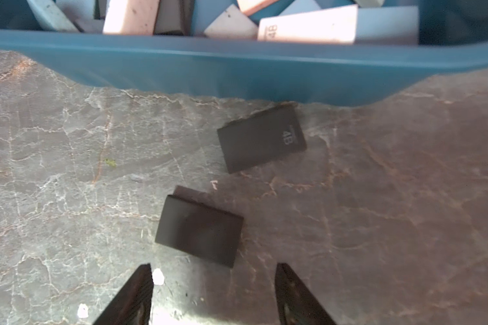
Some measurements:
fingertips to the pale pink eraser near [326, 26]	12 cm.
sideways move to the blue eraser near [389, 24]	Right: 9 cm.
side offset the dark eraser near [256, 139]	Right: 2 cm.
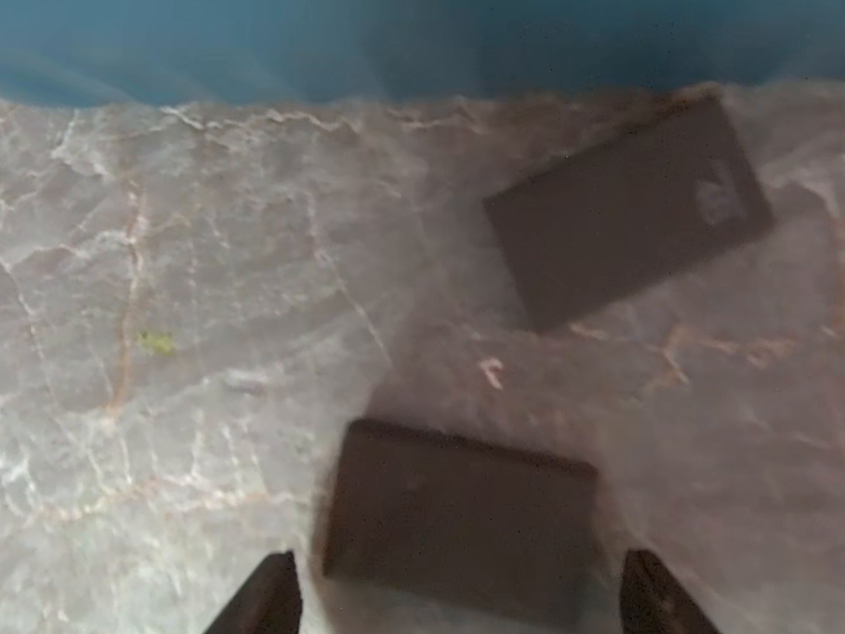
fingertips to the dark eraser near [459, 521]	1 cm.
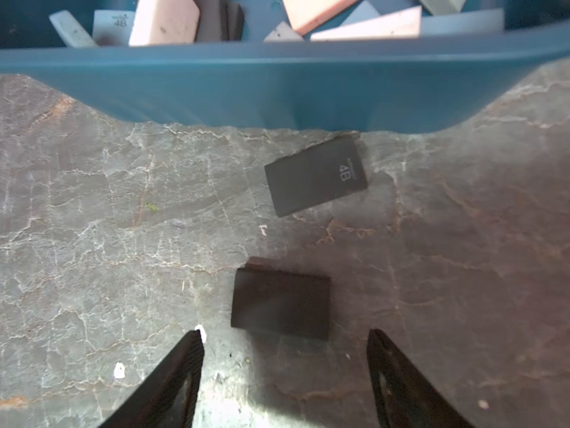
fingertips to the pale pink eraser near [166, 20]	14 cm.
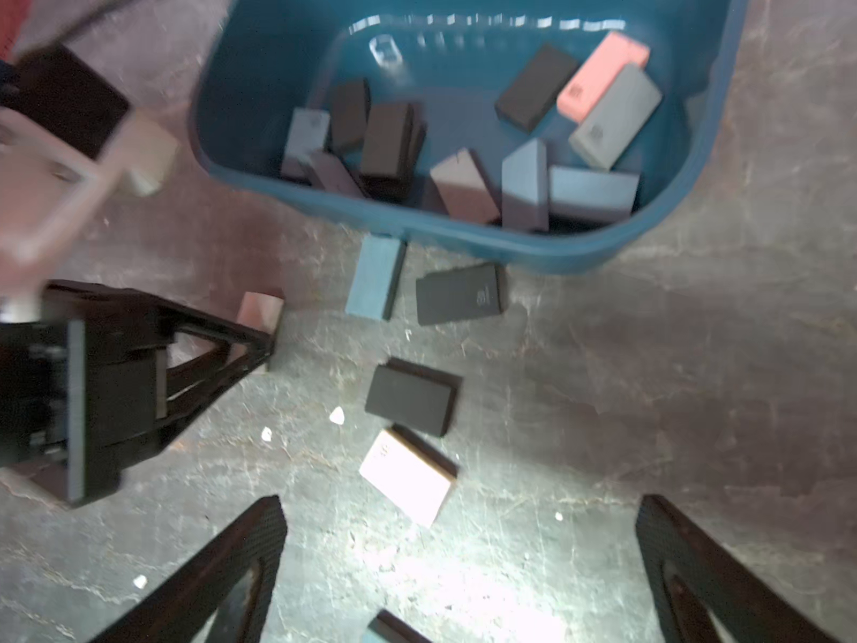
fingertips to the blue eraser near [382, 253]	15 cm.
